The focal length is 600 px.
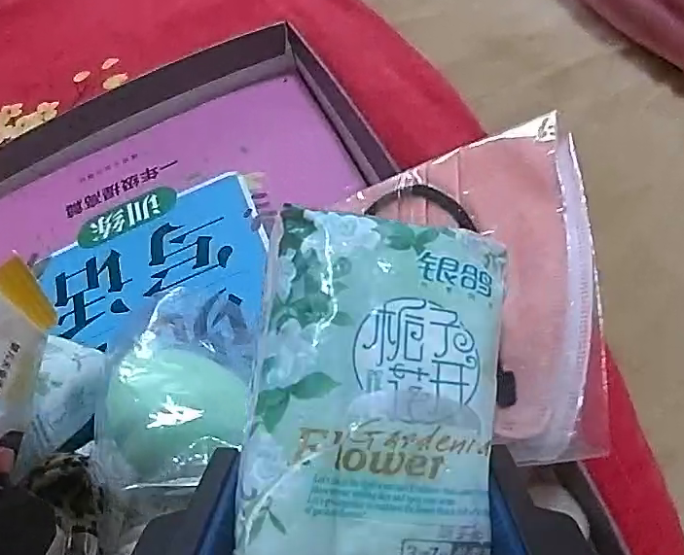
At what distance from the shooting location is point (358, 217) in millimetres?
121

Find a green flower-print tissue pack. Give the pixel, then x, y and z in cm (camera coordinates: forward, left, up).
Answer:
(379, 396), at (10.2, -0.7, -2.1)

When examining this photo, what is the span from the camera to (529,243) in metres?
0.155

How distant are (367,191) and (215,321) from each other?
0.262 ft

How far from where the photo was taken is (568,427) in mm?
138

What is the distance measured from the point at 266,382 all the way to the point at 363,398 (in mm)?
18

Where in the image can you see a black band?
[435,195]

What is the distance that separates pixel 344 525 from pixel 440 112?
0.203 m

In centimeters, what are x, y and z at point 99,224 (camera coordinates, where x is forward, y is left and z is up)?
(26.6, 11.4, 2.6)

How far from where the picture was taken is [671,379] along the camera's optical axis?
0.607ft

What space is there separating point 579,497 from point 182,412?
10.8cm

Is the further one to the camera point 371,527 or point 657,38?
point 657,38

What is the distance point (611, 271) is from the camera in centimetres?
21.3

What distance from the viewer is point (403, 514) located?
94 mm

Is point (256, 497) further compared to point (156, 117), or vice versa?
point (156, 117)

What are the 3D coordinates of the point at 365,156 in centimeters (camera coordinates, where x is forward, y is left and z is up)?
(24.0, -0.9, 4.9)

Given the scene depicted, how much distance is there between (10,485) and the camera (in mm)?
118

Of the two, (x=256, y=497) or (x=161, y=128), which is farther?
(x=161, y=128)

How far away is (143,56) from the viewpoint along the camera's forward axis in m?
0.359
